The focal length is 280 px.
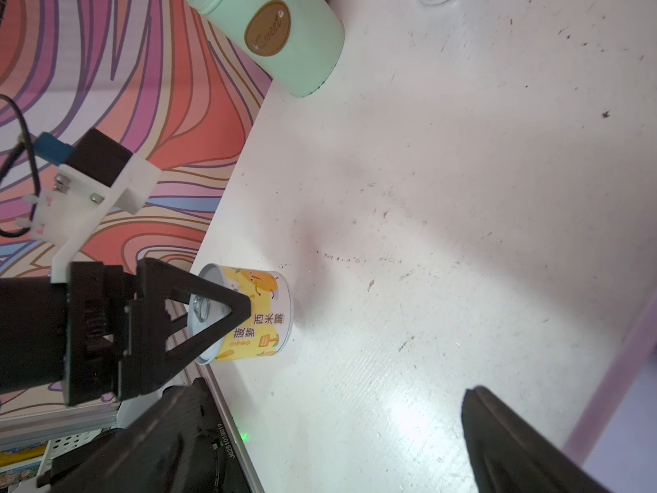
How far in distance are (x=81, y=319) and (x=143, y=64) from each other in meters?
0.393

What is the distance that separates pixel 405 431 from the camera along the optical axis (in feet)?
0.697

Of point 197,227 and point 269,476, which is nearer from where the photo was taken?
point 269,476

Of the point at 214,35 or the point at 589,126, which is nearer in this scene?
the point at 589,126

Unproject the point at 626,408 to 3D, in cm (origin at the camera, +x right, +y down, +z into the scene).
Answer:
(15.7, 7.9, 14.2)

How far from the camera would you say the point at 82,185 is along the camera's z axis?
176 millimetres

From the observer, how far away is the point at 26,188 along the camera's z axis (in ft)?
1.216

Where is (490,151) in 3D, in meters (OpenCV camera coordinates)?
(0.127, -0.069, 0.212)

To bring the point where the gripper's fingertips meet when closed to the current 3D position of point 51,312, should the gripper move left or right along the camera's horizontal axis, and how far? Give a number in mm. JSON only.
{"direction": "left", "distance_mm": 150}

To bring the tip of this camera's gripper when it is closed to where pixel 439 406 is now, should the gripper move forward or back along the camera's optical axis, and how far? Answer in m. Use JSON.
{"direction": "forward", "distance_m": 0.105}

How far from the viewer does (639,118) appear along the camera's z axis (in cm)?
16.1

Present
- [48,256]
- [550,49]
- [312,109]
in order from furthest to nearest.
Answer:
[48,256], [312,109], [550,49]

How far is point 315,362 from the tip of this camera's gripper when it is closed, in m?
0.195

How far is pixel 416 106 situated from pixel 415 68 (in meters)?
0.041

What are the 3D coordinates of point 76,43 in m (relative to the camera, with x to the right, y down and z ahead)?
(-0.313, -0.236, 0.348)

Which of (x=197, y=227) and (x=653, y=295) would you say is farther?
(x=197, y=227)

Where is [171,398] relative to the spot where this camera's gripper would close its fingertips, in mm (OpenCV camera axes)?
(-51, -7, -10)

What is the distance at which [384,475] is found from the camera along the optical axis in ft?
0.712

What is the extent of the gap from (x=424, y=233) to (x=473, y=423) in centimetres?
16.2

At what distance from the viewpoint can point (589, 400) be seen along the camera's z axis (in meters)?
0.151

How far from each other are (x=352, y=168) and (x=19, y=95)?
40.9 centimetres

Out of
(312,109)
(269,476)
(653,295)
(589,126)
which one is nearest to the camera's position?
(653,295)

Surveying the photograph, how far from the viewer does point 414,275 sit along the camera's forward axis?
232mm

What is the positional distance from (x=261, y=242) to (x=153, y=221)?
0.232 metres

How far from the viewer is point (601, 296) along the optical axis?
0.156 meters

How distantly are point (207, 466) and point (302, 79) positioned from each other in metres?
0.443

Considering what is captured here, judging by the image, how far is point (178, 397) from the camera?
0.285ft
